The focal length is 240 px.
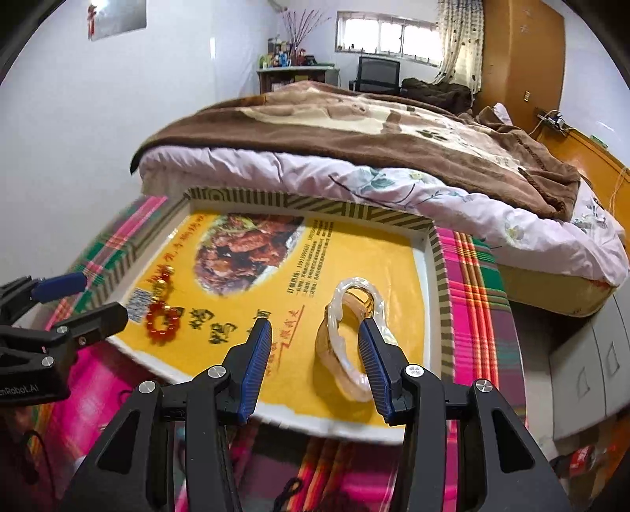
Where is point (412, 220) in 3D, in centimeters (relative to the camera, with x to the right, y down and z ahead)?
(11.4, -5.0, 26.1)

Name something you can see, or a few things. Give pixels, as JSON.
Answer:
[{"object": "translucent bangles", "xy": [351, 335]}]

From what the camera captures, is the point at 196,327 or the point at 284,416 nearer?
the point at 284,416

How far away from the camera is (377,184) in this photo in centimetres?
49.3

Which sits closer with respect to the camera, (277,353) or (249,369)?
(249,369)

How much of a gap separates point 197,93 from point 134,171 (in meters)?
1.11

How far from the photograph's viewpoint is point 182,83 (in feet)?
3.78

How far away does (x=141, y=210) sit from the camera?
0.33 m

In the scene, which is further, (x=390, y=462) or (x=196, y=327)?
(x=196, y=327)

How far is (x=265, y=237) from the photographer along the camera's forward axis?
0.27 m

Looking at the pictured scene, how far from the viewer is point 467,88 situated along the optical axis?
1.49 meters

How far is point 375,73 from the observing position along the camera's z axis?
183.9 centimetres

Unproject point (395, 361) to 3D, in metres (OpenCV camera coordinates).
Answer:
(0.032, 0.037, 0.084)

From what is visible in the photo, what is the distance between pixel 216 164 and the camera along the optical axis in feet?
1.87

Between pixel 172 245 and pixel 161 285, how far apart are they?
8.1 centimetres

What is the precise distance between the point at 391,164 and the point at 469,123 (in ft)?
4.46

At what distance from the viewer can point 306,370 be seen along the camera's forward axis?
17.3 centimetres

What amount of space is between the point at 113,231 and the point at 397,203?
0.55 m
